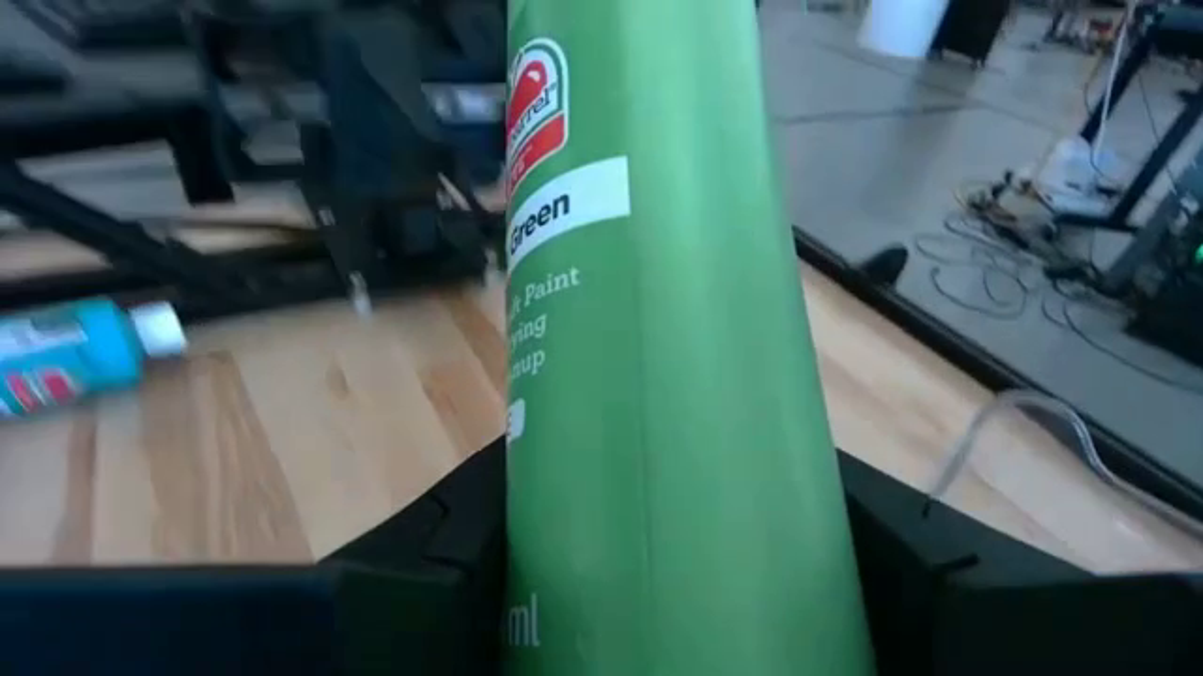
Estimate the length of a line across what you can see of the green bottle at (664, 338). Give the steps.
Actual size ≈ 4.1 cm
Edge pixels: (510, 338), (809, 338)
Apparent size = 809 - 510 = 299 px
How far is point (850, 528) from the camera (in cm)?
7.2
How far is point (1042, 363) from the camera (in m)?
2.072
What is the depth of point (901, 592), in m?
0.065
